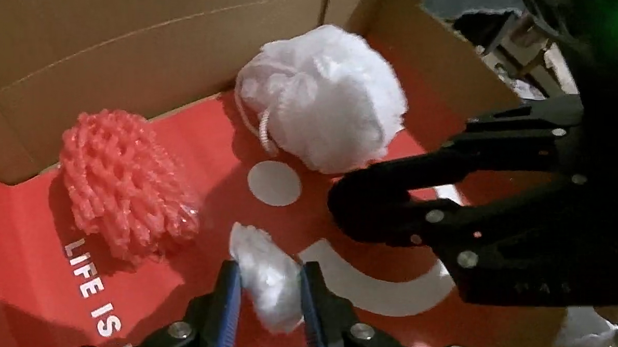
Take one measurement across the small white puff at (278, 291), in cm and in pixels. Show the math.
True size ≈ 4.6 cm
Edges: (248, 225), (296, 328)
Size in pixels = √((296 − 248)² + (328 − 225)²) = 114 px
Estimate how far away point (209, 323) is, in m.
0.082
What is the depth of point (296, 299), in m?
0.117
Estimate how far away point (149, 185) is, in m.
0.121
